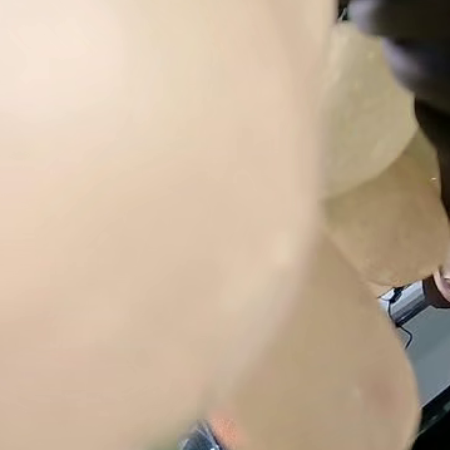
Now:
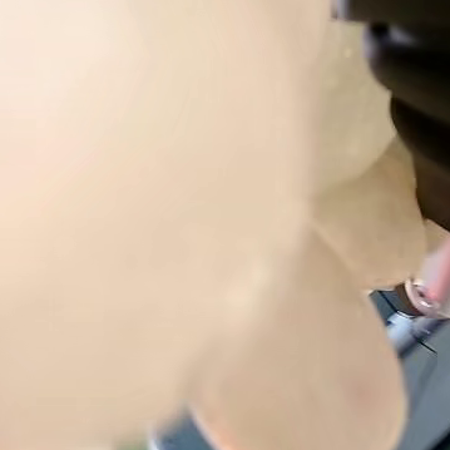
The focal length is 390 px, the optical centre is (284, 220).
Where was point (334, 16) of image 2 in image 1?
moved
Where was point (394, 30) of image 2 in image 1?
on the gripper
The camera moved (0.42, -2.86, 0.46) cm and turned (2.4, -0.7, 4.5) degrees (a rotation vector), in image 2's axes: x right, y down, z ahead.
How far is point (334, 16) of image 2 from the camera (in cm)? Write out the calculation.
Same point in image 1: it moved, so can't triangulate
Estimated depth ≈ 7.0 cm
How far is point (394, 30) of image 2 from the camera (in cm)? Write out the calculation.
Same point in image 1: it moves with the camera, so can't triangulate
Estimated depth ≈ 6.6 cm
